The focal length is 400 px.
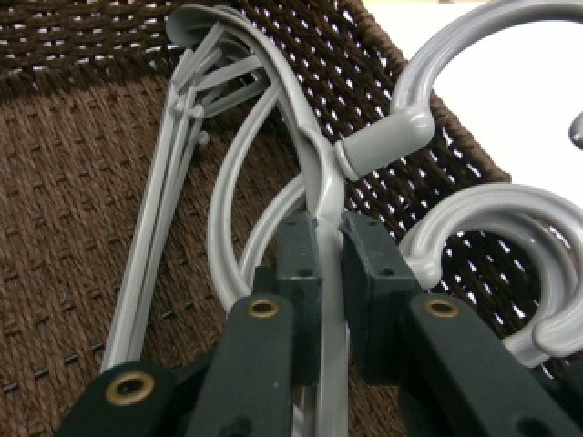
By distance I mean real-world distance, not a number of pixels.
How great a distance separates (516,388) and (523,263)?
0.130 metres

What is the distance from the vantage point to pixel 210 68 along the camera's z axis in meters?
0.252

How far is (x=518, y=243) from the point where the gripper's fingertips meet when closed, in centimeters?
7.5

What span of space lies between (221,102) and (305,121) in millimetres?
113

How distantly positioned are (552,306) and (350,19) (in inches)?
6.26

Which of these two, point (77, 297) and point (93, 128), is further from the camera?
point (93, 128)

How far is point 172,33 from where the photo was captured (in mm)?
267

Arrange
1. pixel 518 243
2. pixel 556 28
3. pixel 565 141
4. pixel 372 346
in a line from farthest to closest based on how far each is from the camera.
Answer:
pixel 556 28
pixel 565 141
pixel 518 243
pixel 372 346

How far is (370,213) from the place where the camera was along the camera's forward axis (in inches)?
9.28

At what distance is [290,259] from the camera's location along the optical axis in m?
0.085

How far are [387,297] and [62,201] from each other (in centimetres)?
20.5

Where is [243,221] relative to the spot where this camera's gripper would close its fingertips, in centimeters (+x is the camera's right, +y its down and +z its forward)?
(-4.1, -0.6, 13.2)

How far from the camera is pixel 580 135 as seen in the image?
0.096 meters

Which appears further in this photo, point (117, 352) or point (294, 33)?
point (294, 33)

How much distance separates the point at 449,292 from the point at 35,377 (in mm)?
199

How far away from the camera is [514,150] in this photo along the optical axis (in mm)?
386

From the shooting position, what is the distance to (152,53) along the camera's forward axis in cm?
28.9

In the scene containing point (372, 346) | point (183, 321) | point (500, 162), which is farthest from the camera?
point (500, 162)

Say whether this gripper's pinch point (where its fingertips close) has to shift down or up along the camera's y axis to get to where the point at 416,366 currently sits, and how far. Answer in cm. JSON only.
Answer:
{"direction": "down", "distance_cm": 1.9}

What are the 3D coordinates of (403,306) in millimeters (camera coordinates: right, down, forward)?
(21, 17, 75)

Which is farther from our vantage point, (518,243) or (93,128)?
(93,128)

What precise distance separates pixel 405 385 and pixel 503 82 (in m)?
0.473

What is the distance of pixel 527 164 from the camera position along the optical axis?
0.380 m

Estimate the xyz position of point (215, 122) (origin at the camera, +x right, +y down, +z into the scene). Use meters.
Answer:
(-0.053, -0.067, 0.277)

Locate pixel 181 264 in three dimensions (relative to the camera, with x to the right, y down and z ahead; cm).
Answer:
(-6.2, 2.6, 22.2)

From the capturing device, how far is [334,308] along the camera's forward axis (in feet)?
0.315

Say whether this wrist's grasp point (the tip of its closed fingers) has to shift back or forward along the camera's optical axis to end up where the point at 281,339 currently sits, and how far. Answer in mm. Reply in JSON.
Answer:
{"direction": "back", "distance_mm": 50}
